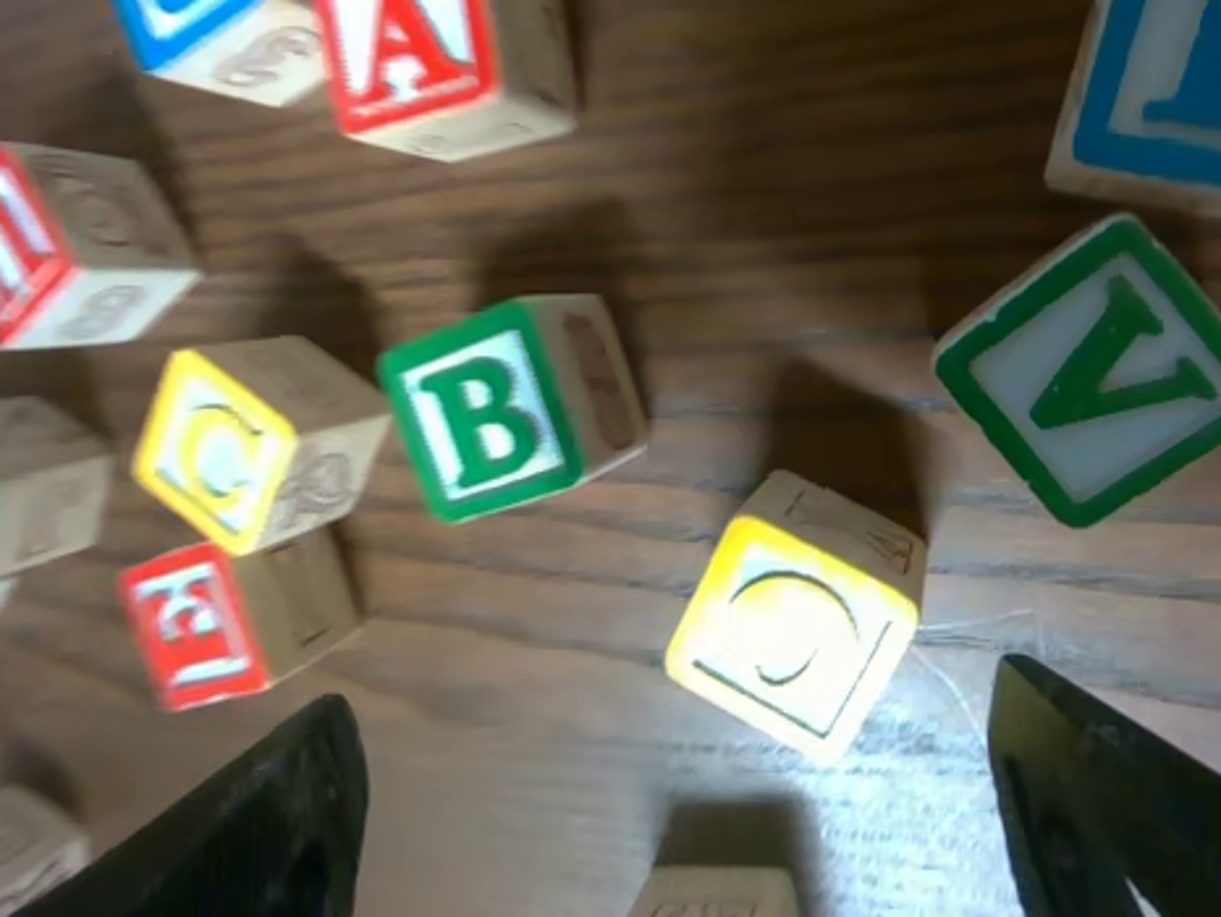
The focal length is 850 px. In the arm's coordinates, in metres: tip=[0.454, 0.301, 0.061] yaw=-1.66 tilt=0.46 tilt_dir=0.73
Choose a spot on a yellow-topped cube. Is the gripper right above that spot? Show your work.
Yellow-topped cube: pixel (795, 624)
Spot straight below the gripper: (727, 650)
Gap right in the picture ≈ 0.010 m
Gap up in the picture ≈ 0.006 m
Picture right, in the arm's axes = (cos(yaw), sin(yaw)) = (cos(-1.66), sin(-1.66)) = (-0.089, -0.996)
Picture up, in the arm's axes = (-sin(yaw), cos(yaw)) = (0.996, -0.089)
Move = gap right × picture right + gap up × picture up = 0.010 × (-0.089, -0.996) + 0.006 × (0.996, -0.089) = (0.005, -0.010) m
Goal = tip + move = (0.454, 0.301) + (0.005, -0.010) = (0.459, 0.291) m
Length of the move = √(0.005² + (-0.010)²) = 0.011 m
Lined up (within 0.02 m)? 0.011 < 0.02, so yes
